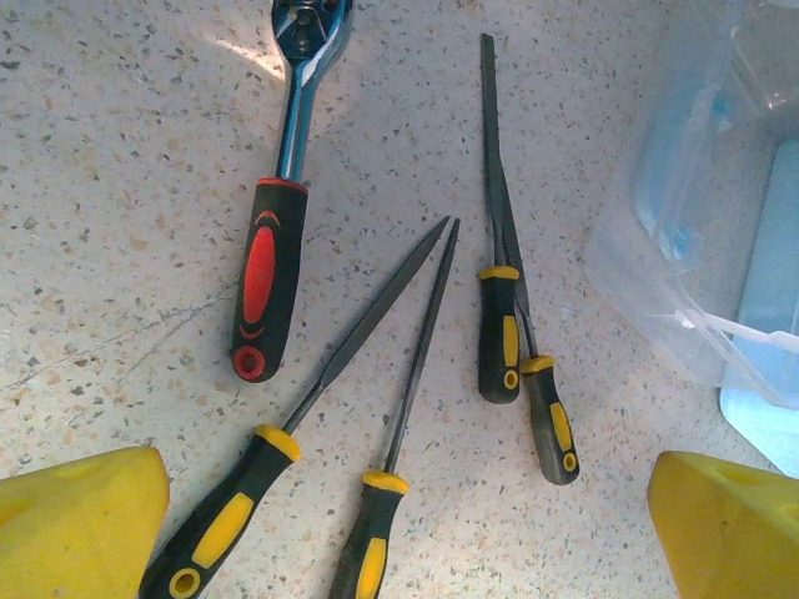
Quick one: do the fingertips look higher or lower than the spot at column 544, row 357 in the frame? lower
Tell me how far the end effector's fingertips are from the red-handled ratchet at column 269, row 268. 3.5 inches
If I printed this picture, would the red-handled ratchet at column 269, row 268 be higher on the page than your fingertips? yes
